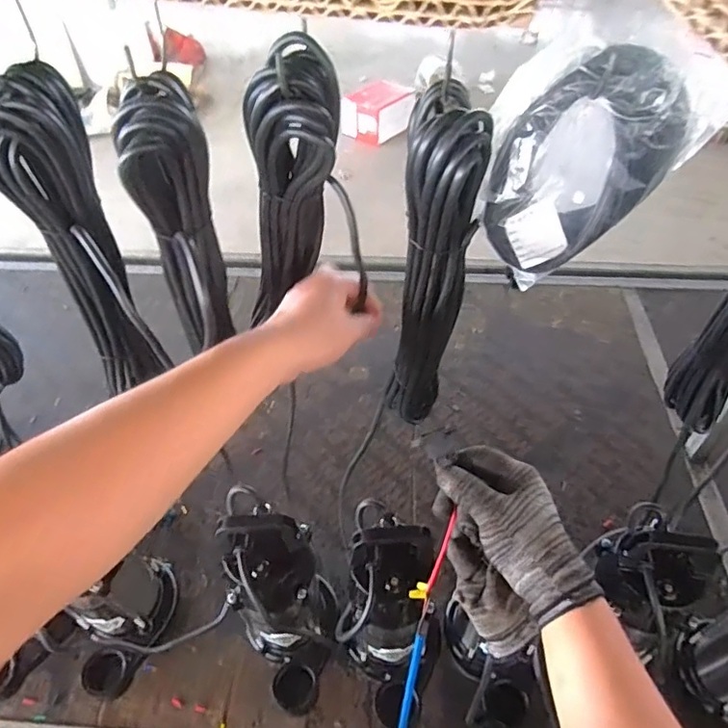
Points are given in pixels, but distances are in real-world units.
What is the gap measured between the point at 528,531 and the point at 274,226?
32.8 cm

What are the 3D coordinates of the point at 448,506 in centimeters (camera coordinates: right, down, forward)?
(7.6, 12.8, 49.1)

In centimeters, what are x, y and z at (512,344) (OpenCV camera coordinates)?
(31.9, -4.2, 116.8)

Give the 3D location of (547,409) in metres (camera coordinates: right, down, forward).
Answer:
(0.356, 0.089, 1.057)

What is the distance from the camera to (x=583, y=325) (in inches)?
49.10

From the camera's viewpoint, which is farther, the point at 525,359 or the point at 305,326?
the point at 525,359

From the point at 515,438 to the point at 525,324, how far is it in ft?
1.090

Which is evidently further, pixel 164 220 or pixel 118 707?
pixel 118 707

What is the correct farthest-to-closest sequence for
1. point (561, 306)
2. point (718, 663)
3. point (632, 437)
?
point (561, 306), point (632, 437), point (718, 663)

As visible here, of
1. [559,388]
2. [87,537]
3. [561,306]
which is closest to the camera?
[87,537]

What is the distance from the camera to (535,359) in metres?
1.113

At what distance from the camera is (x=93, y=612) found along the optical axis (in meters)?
0.655

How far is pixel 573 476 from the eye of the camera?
3.156 feet

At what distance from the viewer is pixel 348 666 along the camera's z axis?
2.404 feet

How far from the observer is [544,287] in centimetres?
134.8

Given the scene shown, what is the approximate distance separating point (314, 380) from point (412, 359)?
57.2cm

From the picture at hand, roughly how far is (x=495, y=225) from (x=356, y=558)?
0.353 m

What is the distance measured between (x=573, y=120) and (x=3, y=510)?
43.8 centimetres

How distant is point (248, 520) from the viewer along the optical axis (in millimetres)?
542

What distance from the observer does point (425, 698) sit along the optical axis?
716 mm

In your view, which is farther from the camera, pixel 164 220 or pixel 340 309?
pixel 340 309

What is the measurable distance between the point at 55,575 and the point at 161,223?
0.253 m

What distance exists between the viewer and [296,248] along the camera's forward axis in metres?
0.498
